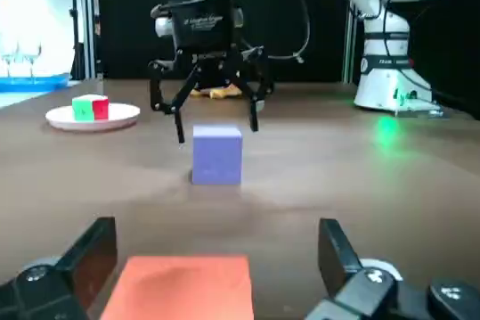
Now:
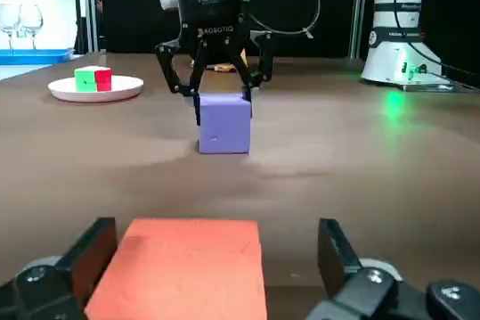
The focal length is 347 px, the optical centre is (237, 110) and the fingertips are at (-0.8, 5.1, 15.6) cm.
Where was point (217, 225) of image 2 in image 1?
[209, 260]
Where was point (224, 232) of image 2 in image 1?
[215, 270]
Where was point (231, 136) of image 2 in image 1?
[223, 166]
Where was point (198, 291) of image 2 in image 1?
out of view
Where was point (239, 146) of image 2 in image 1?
[231, 177]
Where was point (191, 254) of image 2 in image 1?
[184, 288]
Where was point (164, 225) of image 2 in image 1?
[157, 264]
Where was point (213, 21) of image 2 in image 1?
[206, 47]
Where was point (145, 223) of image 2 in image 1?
[141, 260]
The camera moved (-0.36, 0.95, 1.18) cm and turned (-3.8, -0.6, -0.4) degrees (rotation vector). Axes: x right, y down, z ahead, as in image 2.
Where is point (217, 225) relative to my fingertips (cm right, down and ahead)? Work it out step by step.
In image 1: (209, 260)
Lens distortion: small, but the parallax is too slight for a reliable depth
Estimated depth ≈ 16.4 cm
Right of the camera = (x − centre x) × depth / focal length = (217 − 237) × 16.4 / 347 = -0.9 cm
Down from the camera = (y − centre y) × depth / focal length = (225 − 110) × 16.4 / 347 = 5.4 cm
Offset = (right, down, depth) − fingertips = (-0.9, 5.4, 16.4) − (-0.8, 5.1, 15.6) = (-0.1, 0.3, 0.8) cm
Is that point where the fingertips would close? maybe
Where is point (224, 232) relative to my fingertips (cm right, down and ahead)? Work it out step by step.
In image 1: (215, 270)
Lens distortion: small
Without the rotation = (215, 270) rotated by (3.8, 0.6, 0.4) degrees = (218, 243)
Parallax in y = 243 − 232 = 11 px
Pixels from centre = 243 − 110 = 133 px
Depth = (focal length × move down − pixels from centre × move ahead) / parallax = (347 × 0.95 − 133 × 1.18) / 11 = (329.65 − 156.94) / 11 = 172.71 / 11 = 15.7 cm
Right of the camera = (x − centre x) × depth / focal length = (224 − 237) × 15.7 / 347 = -0.6 cm
Down from the camera = (y − centre y) × depth / focal length = (232 − 110) × 15.7 / 347 = 5.5 cm
Offset = (right, down, depth) − fingertips = (-0.6, 5.5, 15.7) − (-0.8, 5.1, 15.6) = (0.2, 0.4, 0.1) cm
Is that point where the fingertips would close? yes
